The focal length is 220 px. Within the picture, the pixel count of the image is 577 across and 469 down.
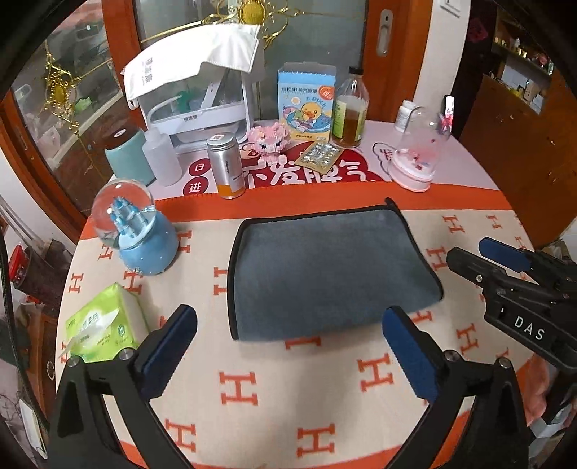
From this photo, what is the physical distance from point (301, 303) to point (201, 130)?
1.449ft

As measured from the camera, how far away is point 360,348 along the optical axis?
0.822ft

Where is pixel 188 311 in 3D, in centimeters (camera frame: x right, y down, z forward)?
(-5.0, 3.4, 10.1)

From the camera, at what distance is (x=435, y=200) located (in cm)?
39.3

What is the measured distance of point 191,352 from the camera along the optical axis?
247mm

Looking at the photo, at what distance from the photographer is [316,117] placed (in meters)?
0.436

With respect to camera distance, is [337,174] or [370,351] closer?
[370,351]

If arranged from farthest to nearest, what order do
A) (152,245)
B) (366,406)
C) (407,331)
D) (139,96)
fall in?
(139,96), (152,245), (366,406), (407,331)

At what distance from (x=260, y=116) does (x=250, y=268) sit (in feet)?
1.696

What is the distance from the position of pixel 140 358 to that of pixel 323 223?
31.3 centimetres

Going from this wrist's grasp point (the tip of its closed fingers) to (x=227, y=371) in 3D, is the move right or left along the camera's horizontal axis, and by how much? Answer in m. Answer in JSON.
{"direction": "left", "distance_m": 0.073}

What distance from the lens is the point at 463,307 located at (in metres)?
0.267

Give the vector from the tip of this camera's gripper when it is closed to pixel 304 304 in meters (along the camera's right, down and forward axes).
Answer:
(0.022, 0.040, 0.137)

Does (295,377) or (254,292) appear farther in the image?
(254,292)

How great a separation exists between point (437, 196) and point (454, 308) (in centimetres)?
25.4

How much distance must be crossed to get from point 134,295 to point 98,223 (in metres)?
0.127

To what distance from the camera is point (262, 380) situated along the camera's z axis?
23.2 centimetres

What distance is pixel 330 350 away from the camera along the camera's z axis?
0.252m

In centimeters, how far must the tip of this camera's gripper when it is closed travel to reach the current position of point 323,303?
14.9

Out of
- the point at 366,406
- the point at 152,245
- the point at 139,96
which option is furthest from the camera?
the point at 139,96

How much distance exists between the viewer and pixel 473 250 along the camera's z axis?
0.325 meters

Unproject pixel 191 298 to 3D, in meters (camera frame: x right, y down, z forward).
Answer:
(-0.135, 0.077, 0.288)

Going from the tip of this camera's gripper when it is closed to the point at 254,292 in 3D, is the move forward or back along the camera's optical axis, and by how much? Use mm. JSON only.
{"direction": "forward", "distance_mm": 147}

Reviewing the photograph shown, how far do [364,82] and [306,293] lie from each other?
0.610 metres

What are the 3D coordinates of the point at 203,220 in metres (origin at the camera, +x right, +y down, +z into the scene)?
(-0.143, -0.041, 0.362)

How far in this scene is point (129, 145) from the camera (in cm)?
32.9

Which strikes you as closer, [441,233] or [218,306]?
[218,306]
